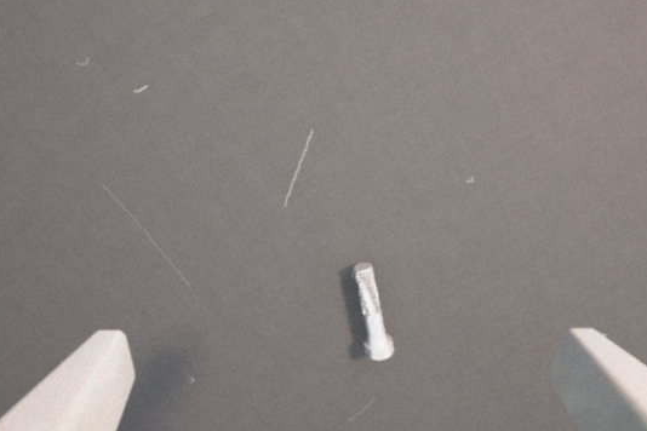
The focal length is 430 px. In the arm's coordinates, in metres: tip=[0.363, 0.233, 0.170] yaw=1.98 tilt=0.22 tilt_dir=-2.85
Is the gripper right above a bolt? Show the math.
Bolt: at (372, 315)
Going straight down, the gripper lands at: (311, 192)
Error right in the picture ≈ 0.032 m
Error up in the picture ≈ -0.065 m
Picture right, in the arm's axes = (cos(yaw), sin(yaw)) = (cos(1.98), sin(1.98)) = (-0.398, 0.917)
Picture up, in the arm's axes = (-sin(yaw), cos(yaw)) = (-0.917, -0.398)
Move = error right · picture right + error up · picture up = 0.032 · (-0.398, 0.917) + (-0.065) · (-0.917, -0.398) = (0.047, 0.055) m
Goal = tip + move = (0.363, 0.233) + (0.047, 0.055) = (0.410, 0.288) m
Distance to move = √(0.047² + 0.055²) = 0.072 m
Lined up (within 0.02 m)? 0.072 ≥ 0.02, so no
